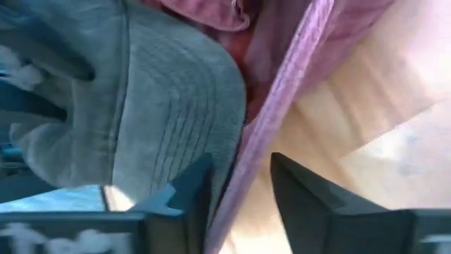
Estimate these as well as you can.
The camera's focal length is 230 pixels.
State the distance between the gripper fingertips and the grey cap at x=157, y=111. (in millimeters) Digits only. 58
